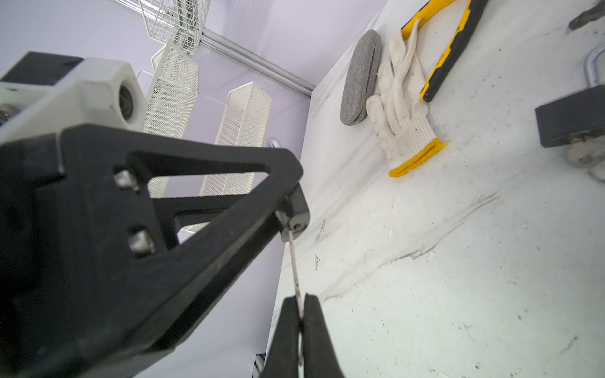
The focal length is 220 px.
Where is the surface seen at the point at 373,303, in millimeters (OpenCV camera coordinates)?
(84, 128, 268)

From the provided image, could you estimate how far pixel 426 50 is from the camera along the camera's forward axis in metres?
0.288

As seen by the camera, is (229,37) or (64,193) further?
(229,37)

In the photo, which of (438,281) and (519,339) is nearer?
(519,339)

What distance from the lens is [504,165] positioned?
181 mm

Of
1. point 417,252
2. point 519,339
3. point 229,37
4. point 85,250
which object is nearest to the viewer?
point 85,250

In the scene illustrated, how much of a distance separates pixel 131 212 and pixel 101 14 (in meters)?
0.723

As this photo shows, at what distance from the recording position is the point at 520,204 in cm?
16.7

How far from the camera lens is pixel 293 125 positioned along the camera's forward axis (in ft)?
2.260

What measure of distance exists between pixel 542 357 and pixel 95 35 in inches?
32.72

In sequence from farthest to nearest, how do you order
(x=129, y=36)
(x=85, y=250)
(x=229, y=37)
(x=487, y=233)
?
1. (x=229, y=37)
2. (x=129, y=36)
3. (x=487, y=233)
4. (x=85, y=250)

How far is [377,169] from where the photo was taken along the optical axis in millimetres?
321

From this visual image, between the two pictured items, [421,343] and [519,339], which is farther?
[421,343]

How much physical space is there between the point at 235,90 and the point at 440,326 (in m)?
0.534

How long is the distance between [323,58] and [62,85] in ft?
2.022

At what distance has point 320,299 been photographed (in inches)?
14.55

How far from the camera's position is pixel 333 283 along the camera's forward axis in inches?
13.64

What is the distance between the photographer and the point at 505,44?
202mm

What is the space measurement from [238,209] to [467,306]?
204mm

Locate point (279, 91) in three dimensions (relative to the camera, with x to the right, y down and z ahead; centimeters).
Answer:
(-7.4, -29.0, 68.6)

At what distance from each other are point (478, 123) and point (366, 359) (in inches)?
10.30

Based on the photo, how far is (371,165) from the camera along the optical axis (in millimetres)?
335

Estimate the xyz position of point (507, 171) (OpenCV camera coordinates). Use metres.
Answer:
(0.165, -0.013, 0.179)
